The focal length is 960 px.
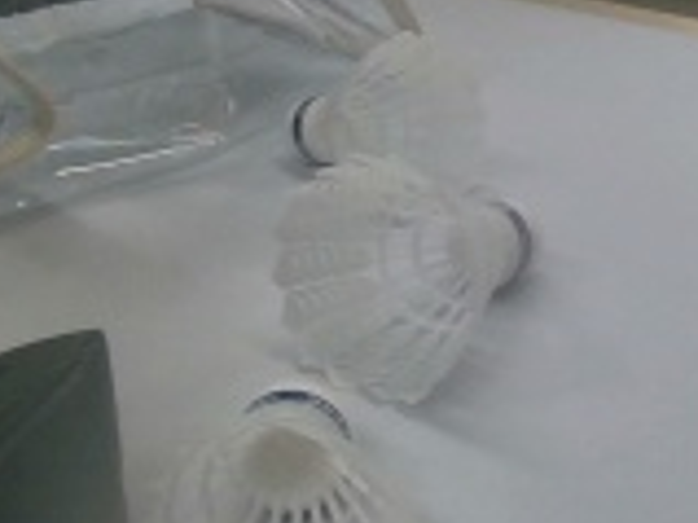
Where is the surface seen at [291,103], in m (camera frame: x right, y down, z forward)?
(-0.024, -0.071, 0.442)

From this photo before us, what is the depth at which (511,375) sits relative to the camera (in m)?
0.25

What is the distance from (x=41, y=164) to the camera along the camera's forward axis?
1.301ft

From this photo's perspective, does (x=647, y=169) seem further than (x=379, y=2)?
No

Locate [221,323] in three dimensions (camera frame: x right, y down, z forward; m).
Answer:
(-0.036, 0.018, 0.286)

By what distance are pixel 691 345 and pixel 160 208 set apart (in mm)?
196

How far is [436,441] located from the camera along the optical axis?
0.23m

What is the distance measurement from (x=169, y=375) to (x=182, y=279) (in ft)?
0.17

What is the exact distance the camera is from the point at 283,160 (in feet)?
1.27

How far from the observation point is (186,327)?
28.7 cm

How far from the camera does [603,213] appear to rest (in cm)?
32.7

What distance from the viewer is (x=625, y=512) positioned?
0.660ft

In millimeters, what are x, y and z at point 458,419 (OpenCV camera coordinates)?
(28, 40, 236)

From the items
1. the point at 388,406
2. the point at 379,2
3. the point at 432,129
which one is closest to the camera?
the point at 388,406

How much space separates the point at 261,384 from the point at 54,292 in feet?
0.29

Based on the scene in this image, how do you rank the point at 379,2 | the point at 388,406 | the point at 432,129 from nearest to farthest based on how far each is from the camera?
the point at 388,406 < the point at 432,129 < the point at 379,2

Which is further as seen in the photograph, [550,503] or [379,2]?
[379,2]

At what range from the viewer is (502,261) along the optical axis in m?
0.27

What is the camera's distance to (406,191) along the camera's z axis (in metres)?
0.26

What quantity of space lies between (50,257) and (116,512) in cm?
25.8

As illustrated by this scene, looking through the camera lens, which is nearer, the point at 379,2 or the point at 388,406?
the point at 388,406

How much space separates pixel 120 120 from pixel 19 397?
372mm

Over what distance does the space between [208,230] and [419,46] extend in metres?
0.10
